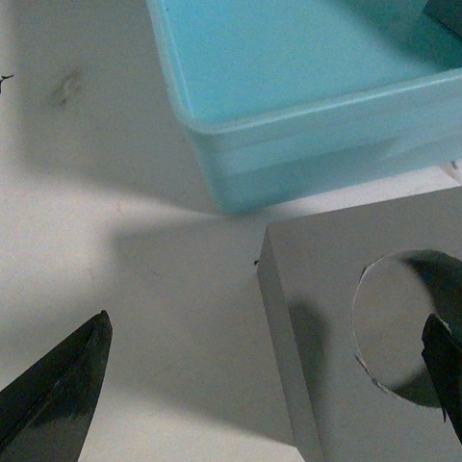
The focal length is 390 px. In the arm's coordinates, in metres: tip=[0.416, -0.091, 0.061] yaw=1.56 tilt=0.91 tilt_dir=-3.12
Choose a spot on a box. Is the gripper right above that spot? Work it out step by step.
Box: pixel (353, 278)
Where the gripper would land: (243, 354)
Error right in the image ≈ 0.034 m
Error up in the image ≈ 0.018 m
Image right, in the arm's axes = (cos(yaw), sin(yaw)) = (cos(1.56), sin(1.56)) = (0.011, 1.000)
Image up, in the arm's axes = (-sin(yaw), cos(yaw)) = (-1.000, 0.011)
Move = error right × image right + error up × image up = 0.034 × (0.011, 1.000) + 0.018 × (-1.000, 0.011) = (-0.018, 0.034) m
Target = tip + move = (0.416, -0.091) + (-0.018, 0.034) = (0.398, -0.057) m
Distance to move = √((-0.018)² + 0.034²) = 0.038 m
Lined up (within 0.02 m)? 0.038 ≥ 0.02, so no
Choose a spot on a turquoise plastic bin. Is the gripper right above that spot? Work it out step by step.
Turquoise plastic bin: pixel (353, 108)
Where the gripper would land: (243, 354)
Error right in the image ≈ 0.032 m
Error up in the image ≈ 0.069 m
Image right, in the arm's axes = (cos(yaw), sin(yaw)) = (cos(1.56), sin(1.56)) = (0.011, 1.000)
Image up, in the arm's axes = (-sin(yaw), cos(yaw)) = (-1.000, 0.011)
Move = error right × image right + error up × image up = 0.032 × (0.011, 1.000) + 0.069 × (-1.000, 0.011) = (-0.069, 0.033) m
Target = tip + move = (0.416, -0.091) + (-0.069, 0.033) = (0.347, -0.058) m
Distance to move = √((-0.069)² + 0.033²) = 0.076 m
Lined up (within 0.02 m)? 0.076 ≥ 0.02, so no
